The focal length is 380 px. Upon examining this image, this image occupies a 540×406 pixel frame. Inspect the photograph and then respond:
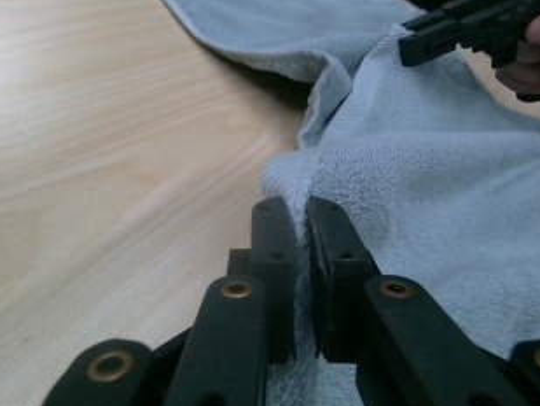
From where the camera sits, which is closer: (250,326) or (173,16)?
(250,326)

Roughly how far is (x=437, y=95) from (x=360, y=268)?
26.2cm

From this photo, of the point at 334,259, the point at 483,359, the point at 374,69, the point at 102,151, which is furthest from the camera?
the point at 374,69

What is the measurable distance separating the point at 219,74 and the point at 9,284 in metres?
0.186

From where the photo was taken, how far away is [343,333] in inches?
3.14

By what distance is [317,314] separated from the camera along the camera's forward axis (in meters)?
0.087

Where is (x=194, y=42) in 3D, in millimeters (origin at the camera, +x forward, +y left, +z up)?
(274, 55, 117)

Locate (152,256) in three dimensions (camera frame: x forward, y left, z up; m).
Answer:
(0.161, 0.050, -0.023)

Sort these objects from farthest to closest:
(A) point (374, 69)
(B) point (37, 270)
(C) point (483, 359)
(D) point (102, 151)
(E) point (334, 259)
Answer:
(A) point (374, 69) > (D) point (102, 151) > (B) point (37, 270) > (E) point (334, 259) > (C) point (483, 359)

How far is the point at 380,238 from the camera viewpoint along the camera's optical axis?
0.595 feet

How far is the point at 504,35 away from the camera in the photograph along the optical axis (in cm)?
26.2

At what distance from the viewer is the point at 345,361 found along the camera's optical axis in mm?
81

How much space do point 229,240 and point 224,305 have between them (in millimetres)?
115

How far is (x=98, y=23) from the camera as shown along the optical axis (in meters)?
0.244

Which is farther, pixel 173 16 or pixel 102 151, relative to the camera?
pixel 173 16

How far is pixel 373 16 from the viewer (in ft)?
1.391

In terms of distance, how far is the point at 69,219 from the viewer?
6.12 inches

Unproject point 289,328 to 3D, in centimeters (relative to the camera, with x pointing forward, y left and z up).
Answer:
(7.9, -0.4, -2.6)

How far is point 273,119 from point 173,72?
7.2 cm

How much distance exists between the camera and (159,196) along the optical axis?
18.1cm

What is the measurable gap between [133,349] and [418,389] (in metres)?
0.042

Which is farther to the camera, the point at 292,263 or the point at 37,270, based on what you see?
the point at 37,270

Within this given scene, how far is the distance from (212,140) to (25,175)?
97 millimetres
